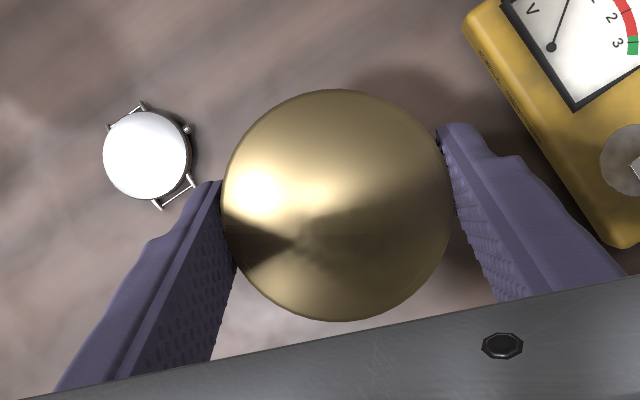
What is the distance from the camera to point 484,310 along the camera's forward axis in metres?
0.073

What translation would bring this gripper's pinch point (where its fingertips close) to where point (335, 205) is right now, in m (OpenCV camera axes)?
(-0.001, 0.006, -0.022)

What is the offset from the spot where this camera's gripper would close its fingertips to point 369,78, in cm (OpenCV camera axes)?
(1.8, -5.2, 7.6)

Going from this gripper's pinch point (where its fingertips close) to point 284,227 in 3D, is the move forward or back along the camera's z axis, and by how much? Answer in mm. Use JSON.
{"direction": "back", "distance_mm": 19}

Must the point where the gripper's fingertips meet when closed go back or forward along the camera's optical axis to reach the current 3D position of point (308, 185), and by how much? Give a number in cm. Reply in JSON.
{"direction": "back", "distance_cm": 2.1}

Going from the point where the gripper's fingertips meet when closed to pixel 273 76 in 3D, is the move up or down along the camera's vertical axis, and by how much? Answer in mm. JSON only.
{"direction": "up", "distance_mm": 54}

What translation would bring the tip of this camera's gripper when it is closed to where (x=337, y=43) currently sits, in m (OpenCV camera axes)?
(0.003, -0.068, 0.077)

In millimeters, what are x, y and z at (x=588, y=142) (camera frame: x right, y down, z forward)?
(111, -24, 231)

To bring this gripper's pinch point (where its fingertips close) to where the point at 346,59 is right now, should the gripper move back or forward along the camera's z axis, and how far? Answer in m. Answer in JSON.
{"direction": "forward", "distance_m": 0.077}

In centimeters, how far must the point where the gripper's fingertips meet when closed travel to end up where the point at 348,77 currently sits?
9.4

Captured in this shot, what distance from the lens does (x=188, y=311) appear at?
0.430ft

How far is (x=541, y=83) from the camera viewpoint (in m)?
0.232

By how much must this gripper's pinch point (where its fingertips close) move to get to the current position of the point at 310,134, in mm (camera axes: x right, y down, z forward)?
(-8, -15, -22)

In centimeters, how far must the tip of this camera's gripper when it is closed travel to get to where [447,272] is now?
10.2

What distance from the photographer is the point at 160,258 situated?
0.139 meters

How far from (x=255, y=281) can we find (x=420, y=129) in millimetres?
66

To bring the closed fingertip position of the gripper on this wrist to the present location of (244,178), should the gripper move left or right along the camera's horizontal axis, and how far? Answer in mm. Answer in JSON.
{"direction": "left", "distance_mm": 28}

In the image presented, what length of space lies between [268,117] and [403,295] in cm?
6.5

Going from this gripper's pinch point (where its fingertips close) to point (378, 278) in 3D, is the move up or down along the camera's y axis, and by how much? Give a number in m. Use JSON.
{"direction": "down", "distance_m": 0.027}

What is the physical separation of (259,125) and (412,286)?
0.065m
